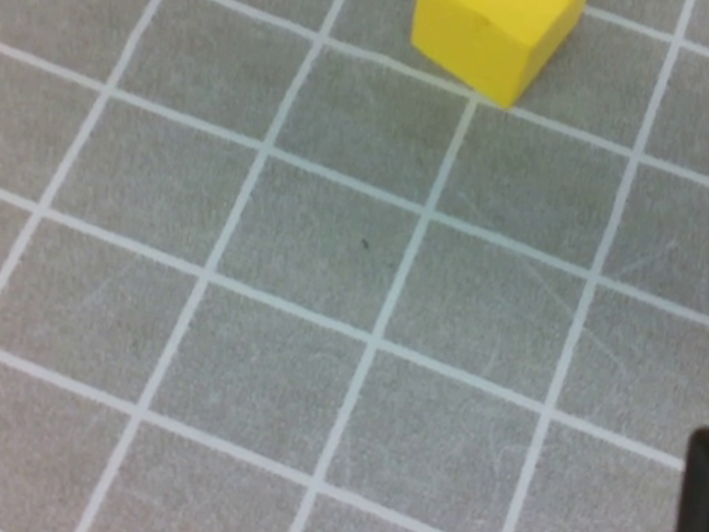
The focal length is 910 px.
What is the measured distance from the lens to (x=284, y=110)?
260 mm

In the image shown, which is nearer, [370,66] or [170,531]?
[170,531]

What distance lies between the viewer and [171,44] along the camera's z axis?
0.266m

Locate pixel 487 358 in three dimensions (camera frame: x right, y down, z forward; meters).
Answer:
(0.035, 0.024, 0.240)

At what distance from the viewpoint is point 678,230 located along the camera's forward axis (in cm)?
25.1

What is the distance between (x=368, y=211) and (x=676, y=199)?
87mm

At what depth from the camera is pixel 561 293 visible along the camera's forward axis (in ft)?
0.804

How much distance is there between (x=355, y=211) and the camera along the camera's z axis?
0.824 ft

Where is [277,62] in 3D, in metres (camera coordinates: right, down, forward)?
(-0.022, -0.059, 0.264)

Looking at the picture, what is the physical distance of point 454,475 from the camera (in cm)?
23.1

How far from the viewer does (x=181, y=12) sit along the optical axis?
0.269m

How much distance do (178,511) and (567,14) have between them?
0.162 m

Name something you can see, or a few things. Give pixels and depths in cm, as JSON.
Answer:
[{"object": "table", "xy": [212, 323], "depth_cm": 24.2}]

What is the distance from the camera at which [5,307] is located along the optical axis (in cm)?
24.3

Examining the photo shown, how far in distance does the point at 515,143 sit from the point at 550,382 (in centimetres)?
6.9

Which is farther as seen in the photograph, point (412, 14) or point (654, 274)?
point (412, 14)

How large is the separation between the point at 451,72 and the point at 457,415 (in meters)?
0.099

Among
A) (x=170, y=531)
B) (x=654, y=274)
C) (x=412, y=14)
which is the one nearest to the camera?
(x=170, y=531)
